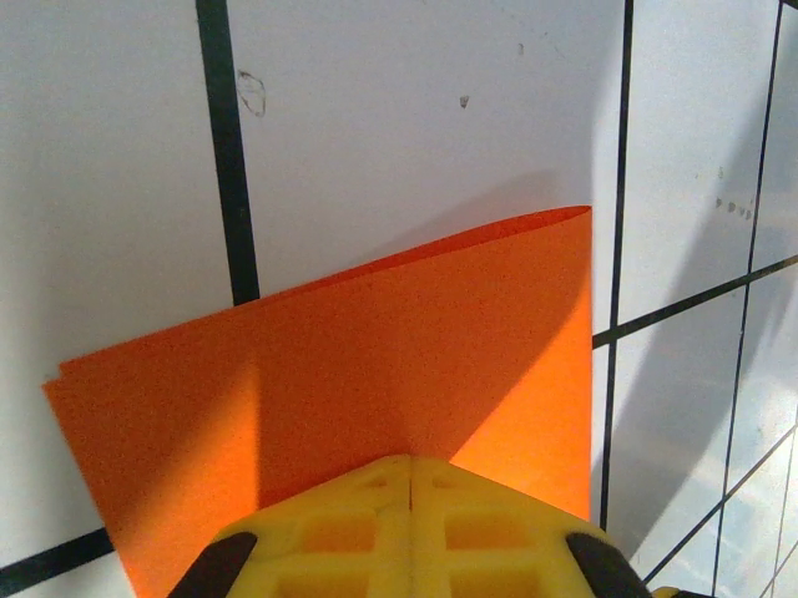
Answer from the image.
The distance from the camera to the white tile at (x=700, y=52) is 5.5 inches.
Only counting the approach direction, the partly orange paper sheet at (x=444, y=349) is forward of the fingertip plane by 0.4 inches.
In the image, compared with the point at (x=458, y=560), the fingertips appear higher.
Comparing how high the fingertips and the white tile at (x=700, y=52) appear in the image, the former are lower.
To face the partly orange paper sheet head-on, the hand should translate 0.3 inches right and 0.9 inches up.
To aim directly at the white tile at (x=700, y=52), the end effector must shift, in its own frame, up.
